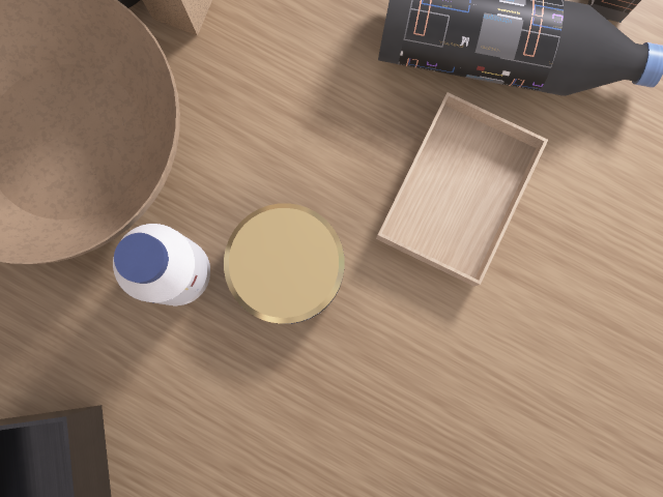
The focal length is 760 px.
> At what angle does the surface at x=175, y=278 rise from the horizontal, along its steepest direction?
61 deg.
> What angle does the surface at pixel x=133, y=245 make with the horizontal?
0 deg.
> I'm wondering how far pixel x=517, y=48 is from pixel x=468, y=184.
10.5 centimeters.
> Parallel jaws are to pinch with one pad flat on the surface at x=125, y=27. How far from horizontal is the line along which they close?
24 deg.
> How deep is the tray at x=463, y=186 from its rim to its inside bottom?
2.2 centimeters.
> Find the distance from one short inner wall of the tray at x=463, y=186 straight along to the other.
11.2 centimeters.
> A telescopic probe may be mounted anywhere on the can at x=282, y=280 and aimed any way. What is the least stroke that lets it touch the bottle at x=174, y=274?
1.4 centimeters.
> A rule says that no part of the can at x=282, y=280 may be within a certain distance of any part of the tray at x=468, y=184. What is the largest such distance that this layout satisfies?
2.7 centimeters.
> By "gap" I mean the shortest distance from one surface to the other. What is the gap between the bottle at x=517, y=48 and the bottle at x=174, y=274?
18.8 centimeters.
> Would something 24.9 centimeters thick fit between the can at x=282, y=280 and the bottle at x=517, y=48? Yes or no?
No.
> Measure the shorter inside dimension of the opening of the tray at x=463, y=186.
7.6 centimeters.
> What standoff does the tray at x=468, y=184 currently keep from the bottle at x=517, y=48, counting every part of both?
1.3 centimeters.
